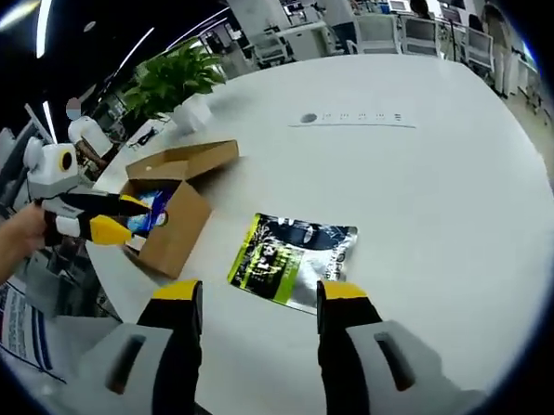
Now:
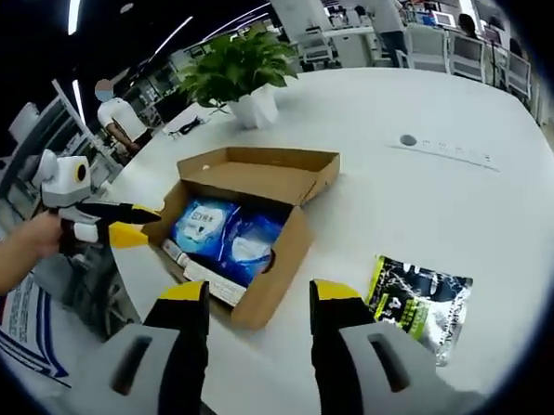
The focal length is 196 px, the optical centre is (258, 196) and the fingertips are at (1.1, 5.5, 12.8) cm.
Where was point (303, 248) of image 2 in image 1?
[201, 214]
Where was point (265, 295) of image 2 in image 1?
[166, 246]
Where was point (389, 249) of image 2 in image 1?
[268, 208]
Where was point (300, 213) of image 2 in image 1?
[188, 186]
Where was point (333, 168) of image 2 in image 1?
[223, 152]
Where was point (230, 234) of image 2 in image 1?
[154, 211]
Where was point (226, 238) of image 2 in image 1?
[152, 213]
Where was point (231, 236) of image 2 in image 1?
[155, 212]
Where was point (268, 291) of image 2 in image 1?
[168, 244]
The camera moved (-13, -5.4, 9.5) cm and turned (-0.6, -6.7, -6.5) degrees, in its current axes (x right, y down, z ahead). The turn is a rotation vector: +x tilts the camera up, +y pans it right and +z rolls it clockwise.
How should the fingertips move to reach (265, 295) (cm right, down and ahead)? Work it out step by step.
Match in image 1: (166, 246)
Lens distortion: too large to triangulate
Depth by eye ~ 20.8 cm
Right of the camera ~ 0.8 cm
Down from the camera ~ 11.6 cm
From the fingertips = (right, down, depth) - fingertips = (0.8, 11.6, 20.8) - (1.1, 5.5, 12.8) = (-0.3, 6.1, 8.0) cm
Would closing now pinch that exact spot? no
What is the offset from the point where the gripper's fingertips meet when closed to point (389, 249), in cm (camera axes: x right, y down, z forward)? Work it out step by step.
Match in image 1: (268, 208)
Lens distortion: too large to triangulate
Depth by eye ~ 22.3 cm
Right of the camera ~ 18.2 cm
Down from the camera ~ 7.4 cm
From the fingertips = (right, down, depth) - fingertips = (18.2, 7.4, 22.3) - (1.1, 5.5, 12.8) = (17.1, 1.9, 9.5) cm
Would closing now pinch that exact spot? no
